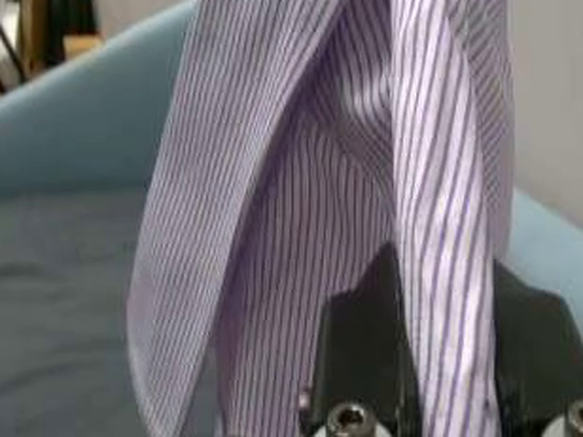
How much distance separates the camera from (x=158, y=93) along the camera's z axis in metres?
1.641

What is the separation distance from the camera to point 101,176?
1.636 m

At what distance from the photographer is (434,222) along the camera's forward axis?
0.115m

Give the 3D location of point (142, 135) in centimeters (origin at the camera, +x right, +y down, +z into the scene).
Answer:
(-37.2, -15.5, 164.6)

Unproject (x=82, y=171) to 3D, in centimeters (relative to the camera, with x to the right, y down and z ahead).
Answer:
(-51.5, -8.4, 162.2)

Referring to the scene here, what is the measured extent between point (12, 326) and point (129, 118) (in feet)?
2.011

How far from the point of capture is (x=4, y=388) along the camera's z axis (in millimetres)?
991

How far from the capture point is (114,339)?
1.094 m

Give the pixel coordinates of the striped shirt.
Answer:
(339, 176)

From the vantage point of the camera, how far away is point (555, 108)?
2.277 feet

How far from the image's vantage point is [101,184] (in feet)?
5.375

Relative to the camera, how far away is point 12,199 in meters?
1.584
